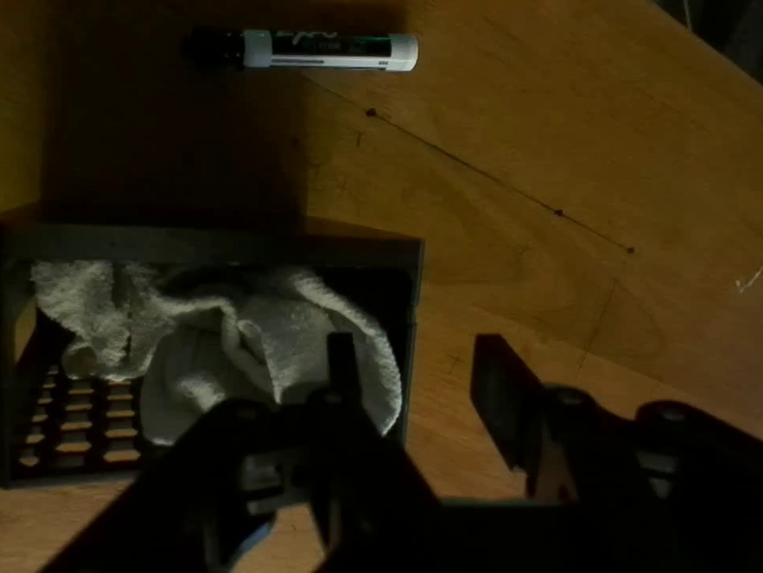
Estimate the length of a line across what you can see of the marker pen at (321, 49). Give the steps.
True size ≈ 12.0 cm
Endpoints: (183, 46), (417, 52)
Size in the image = √((417 − 183)² + (52 − 46)²) = 234 px
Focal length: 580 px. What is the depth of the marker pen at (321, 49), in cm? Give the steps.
Distance from the camera = focal length × true size ÷ size in the image = 580 × 12.0 ÷ 234 = 29.7 cm
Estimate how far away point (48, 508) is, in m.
0.308
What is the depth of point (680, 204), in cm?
40.6
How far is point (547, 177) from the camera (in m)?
0.367
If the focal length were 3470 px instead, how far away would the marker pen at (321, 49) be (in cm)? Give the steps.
Distance from the camera = focal length × true size ÷ size in the image = 3470 × 12.0 ÷ 234 = 177.9 cm
